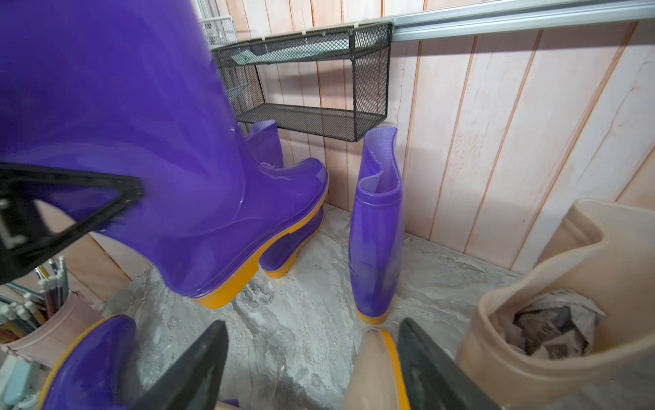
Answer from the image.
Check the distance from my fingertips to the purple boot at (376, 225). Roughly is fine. The fingertips are 16 centimetres from the purple boot at (376, 225).
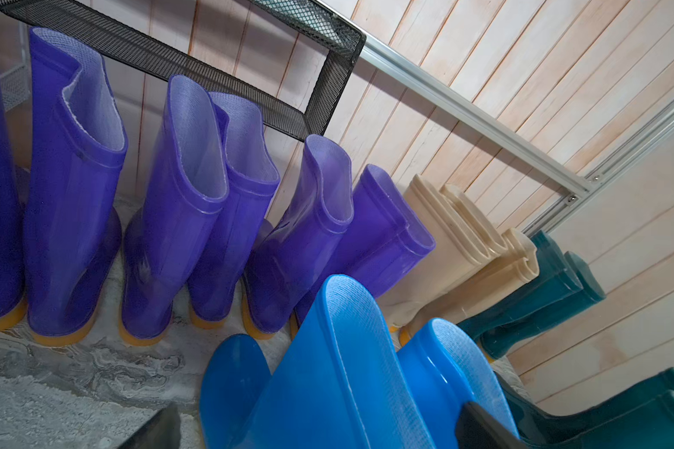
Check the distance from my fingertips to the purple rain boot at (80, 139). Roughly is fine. The fingertips are 22 centimetres from the purple rain boot at (80, 139).
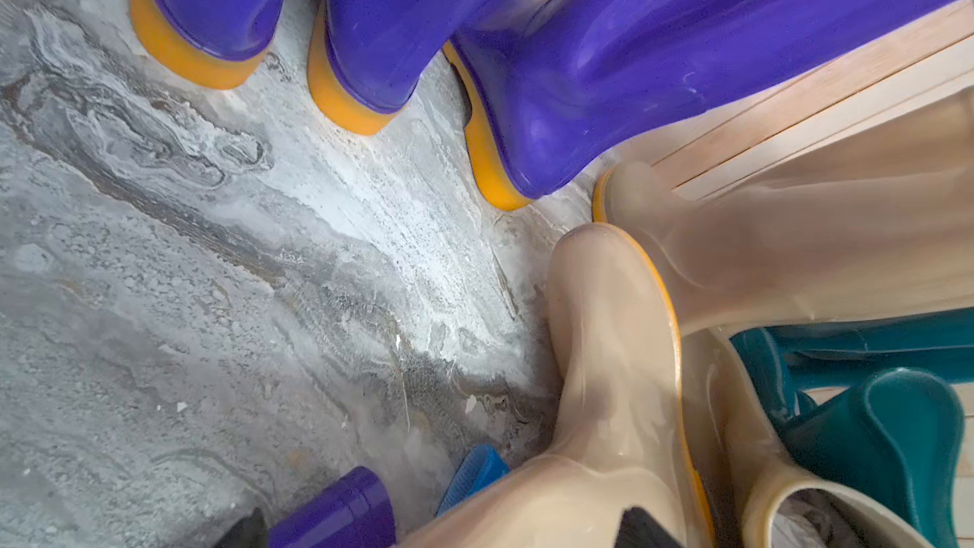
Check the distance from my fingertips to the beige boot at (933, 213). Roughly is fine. The fingertips are 33 centimetres from the beige boot at (933, 213).
